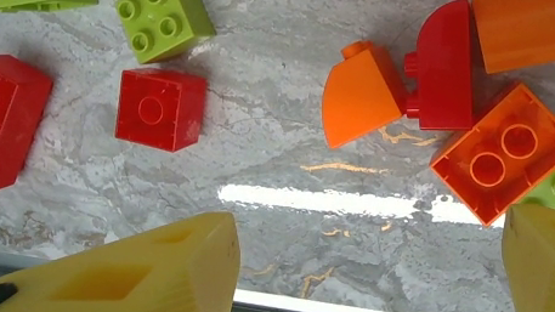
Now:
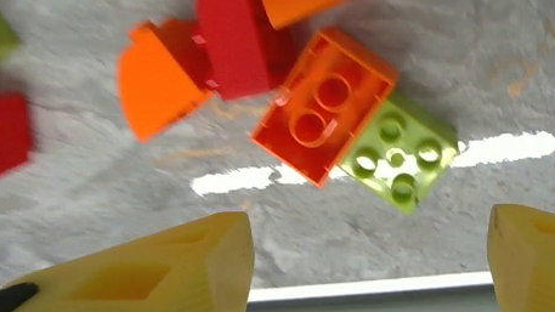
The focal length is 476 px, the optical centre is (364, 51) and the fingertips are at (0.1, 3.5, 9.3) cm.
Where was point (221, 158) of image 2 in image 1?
[375, 178]
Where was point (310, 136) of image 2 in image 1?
[486, 177]
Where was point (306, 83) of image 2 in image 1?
[495, 127]
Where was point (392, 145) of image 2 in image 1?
out of view
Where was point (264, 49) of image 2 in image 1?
[472, 89]
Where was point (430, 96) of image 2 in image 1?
out of view
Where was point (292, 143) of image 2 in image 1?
[468, 180]
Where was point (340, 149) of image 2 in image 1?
[516, 196]
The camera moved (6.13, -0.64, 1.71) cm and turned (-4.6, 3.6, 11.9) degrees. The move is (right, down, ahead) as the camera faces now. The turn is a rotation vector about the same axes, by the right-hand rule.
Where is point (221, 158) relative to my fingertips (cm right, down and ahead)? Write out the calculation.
Same point in image 1: (375, 178)
Lens distortion: small
With the camera's turn undone = (375, 178) rotated by (4.6, -3.6, -11.9) degrees = (367, 136)
Parallax in x = 367 - 221 = 146 px
Pixels from centre = 367 - 364 = 3 px
Depth = (focal length × move right - pixels from centre × move ahead) / parallax = (476 × 6.13 - 3 × 1.71) / 146 = (2917.88 - 5.13) / 146 = 2912.75 / 146 = 20.0 cm
Right of the camera = (x - centre x) × depth / focal length = (221 - 364) × 20.0 / 476 = -6.0 cm
Down from the camera = (y - centre y) × depth / focal length = (158 - 51) × 20.0 / 476 = 4.5 cm
Offset = (right, down, depth) - fingertips = (-6.0, 4.5, 20.0) - (0.1, 3.5, 9.3) = (-6.1, 1.0, 10.7) cm
Between the fingers? no
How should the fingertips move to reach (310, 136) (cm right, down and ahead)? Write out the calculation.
Same point in image 1: (486, 177)
Lens distortion: small
With the camera's turn undone = (486, 177) rotated by (4.6, -3.6, -11.9) degrees = (472, 112)
Parallax in x = 472 - 310 = 162 px
Pixels from centre = 472 - 364 = 108 px
Depth = (focal length × move right - pixels from centre × move ahead) / parallax = (476 × 6.13 - 108 × 1.71) / 162 = (2917.88 - 184.68) / 162 = 2733.2 / 162 = 16.9 cm
Right of the camera = (x - centre x) × depth / focal length = (310 - 364) × 16.9 / 476 = -1.9 cm
Down from the camera = (y - centre y) × depth / focal length = (136 - 51) × 16.9 / 476 = 3.0 cm
Offset = (right, down, depth) - fingertips = (-1.9, 3.0, 16.9) - (0.1, 3.5, 9.3) = (-2.0, -0.5, 7.6) cm
Between the fingers? no
